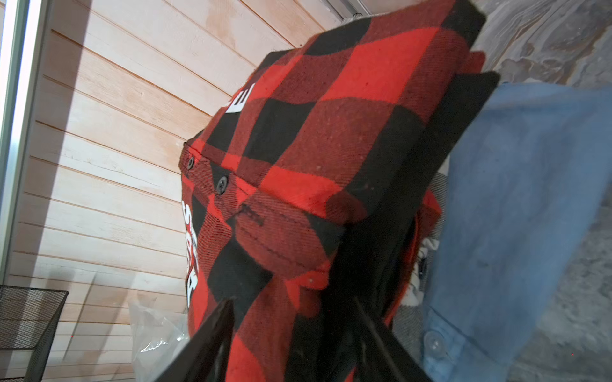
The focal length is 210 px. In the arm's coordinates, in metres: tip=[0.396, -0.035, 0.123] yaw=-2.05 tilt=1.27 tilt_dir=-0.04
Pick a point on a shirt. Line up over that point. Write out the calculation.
Shirt: pixel (331, 132)
Spot straight below the gripper: (295, 310)
Error right in the image ≈ 0.042 m
Error up in the image ≈ 0.061 m
Image right, in the arm's axes = (cos(yaw), sin(yaw)) = (cos(-2.05), sin(-2.05)) = (-0.461, -0.887)
Image up, in the arm's axes = (-sin(yaw), cos(yaw)) = (0.887, -0.461)
Move = error right × image right + error up × image up = 0.042 × (-0.461, -0.887) + 0.061 × (0.887, -0.461) = (0.035, -0.065) m
Target = tip + move = (0.396, -0.035) + (0.035, -0.065) = (0.431, -0.100) m
Distance to move = √(0.035² + (-0.065)²) = 0.074 m
Lined up to begin with (within 0.02 m)? 0.074 ≥ 0.02, so no
